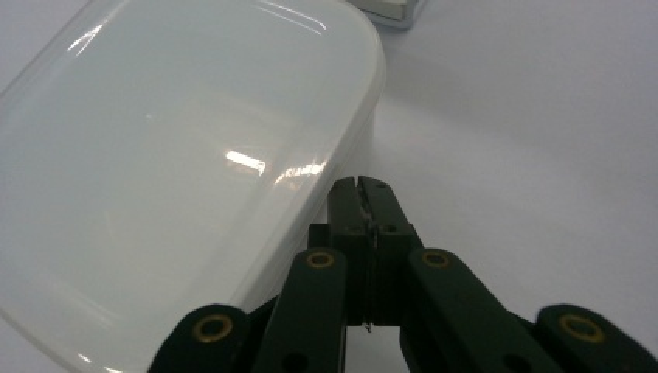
Please determine how far apart point [196, 201] and point [545, 66] are.
(a) 18.4cm (b) 8.7cm (c) 2.0cm (d) 4.2cm
-> (a)
Please determine how far apart point [38, 142] and point [308, 199] are.
(a) 3.3cm (b) 33.7cm (c) 7.1cm (d) 15.5cm
-> (d)
Please determine how far apart point [349, 19] and point [582, 277] are.
(a) 16.0cm (b) 2.1cm (c) 4.1cm (d) 8.1cm
-> (a)
Under 10cm from the camera, point [38, 142]?
(a) Yes (b) No
-> (b)
depth from camera for point [17, 271]
(a) 32.8cm (b) 15.7cm
-> (b)
